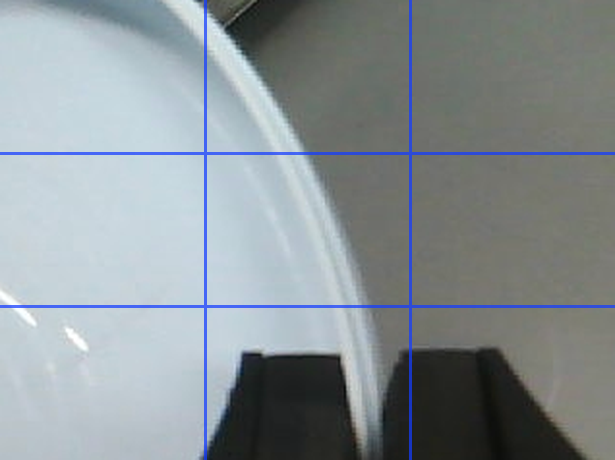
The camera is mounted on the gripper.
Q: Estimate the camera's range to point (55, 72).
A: ~0.215 m
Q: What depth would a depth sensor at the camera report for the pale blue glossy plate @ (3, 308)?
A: ~0.198 m
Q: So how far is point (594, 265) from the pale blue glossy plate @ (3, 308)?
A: ~1.427 m
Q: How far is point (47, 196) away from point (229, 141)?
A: ~0.053 m
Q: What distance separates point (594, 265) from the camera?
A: ~1.525 m
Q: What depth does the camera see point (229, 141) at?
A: ~0.163 m
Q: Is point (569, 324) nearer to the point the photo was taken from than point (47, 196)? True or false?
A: False
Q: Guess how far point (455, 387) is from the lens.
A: ~0.108 m
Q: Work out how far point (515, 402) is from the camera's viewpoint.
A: ~0.104 m
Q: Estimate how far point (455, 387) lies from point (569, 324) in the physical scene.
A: ~1.404 m
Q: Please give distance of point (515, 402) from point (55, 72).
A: ~0.146 m
